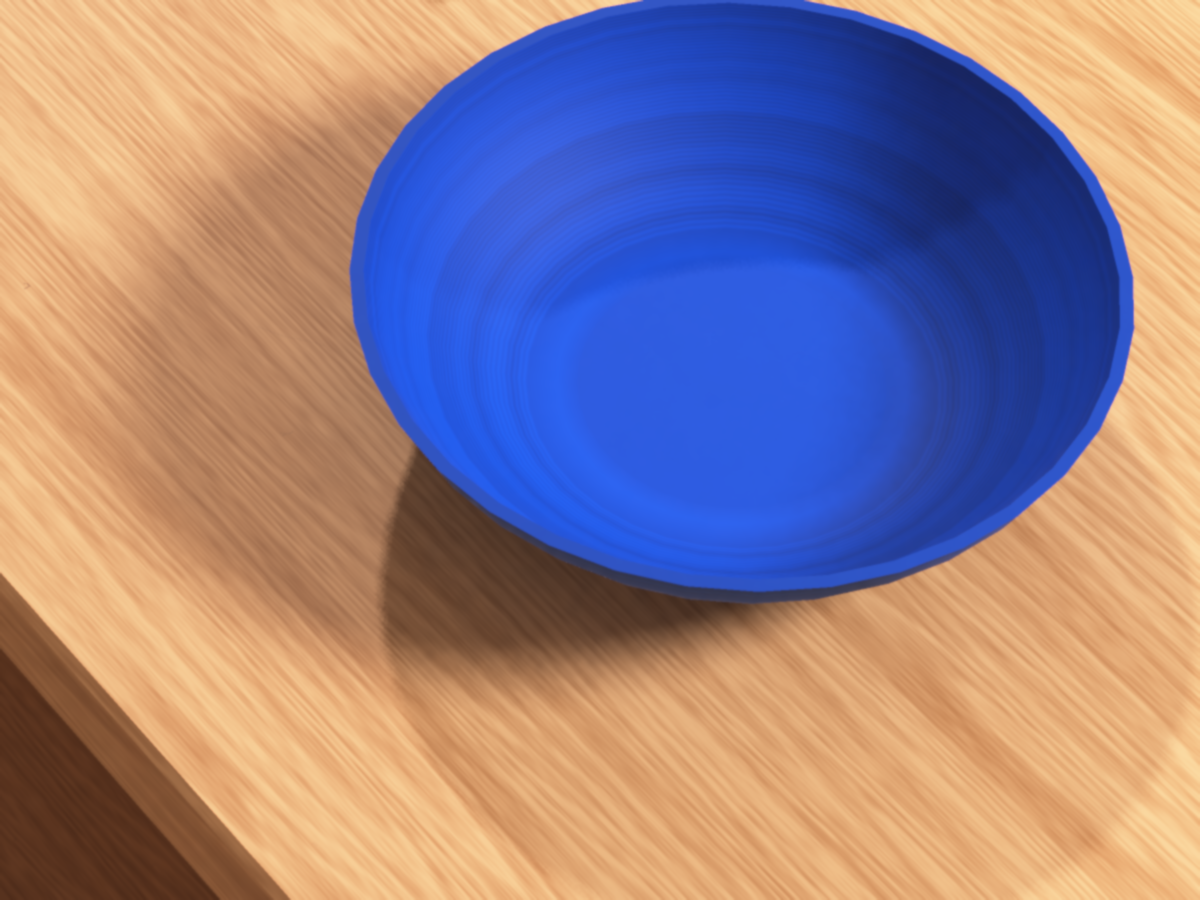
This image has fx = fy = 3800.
- distance camera to the bowl near column 741, row 296: 0.851 m
- viewer distance to the spot at pixel column 576, row 261: 0.853 m
- the spot at pixel column 797, row 230 camera depth: 0.862 m
- depth to the spot at pixel column 143, row 265: 0.856 m
